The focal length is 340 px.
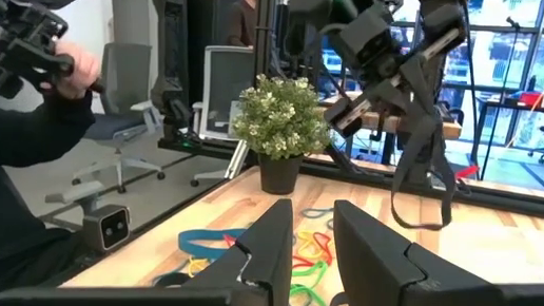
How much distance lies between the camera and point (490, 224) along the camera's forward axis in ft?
1.901

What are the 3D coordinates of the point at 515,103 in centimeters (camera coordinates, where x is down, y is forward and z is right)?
(-52.9, 356.2, 262.3)

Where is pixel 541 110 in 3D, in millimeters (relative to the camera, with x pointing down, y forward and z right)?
(-445, 3421, 2808)

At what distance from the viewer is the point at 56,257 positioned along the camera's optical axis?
65.0cm

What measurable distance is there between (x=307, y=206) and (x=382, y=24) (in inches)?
13.74

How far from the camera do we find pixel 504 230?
560mm

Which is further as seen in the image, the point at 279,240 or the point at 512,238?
the point at 512,238

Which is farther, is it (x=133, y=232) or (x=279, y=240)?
(x=133, y=232)

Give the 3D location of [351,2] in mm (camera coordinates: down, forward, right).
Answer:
(-177, 403, 94)

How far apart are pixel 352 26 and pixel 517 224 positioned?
49.4 centimetres

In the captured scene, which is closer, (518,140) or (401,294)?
(401,294)

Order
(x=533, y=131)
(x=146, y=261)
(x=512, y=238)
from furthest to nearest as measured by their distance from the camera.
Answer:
(x=533, y=131) → (x=512, y=238) → (x=146, y=261)

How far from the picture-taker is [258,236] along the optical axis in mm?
77

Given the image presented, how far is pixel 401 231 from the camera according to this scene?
21.14 inches

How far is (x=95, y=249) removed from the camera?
42.0cm

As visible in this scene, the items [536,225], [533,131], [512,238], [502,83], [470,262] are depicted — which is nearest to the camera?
[470,262]

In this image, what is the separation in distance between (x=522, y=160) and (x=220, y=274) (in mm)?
4662

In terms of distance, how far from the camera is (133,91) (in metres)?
2.700

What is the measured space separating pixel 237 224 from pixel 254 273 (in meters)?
0.483

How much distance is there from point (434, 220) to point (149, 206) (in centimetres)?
225.5

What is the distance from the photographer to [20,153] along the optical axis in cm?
68.3

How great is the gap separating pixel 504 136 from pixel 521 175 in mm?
607

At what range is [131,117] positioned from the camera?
2.700 m
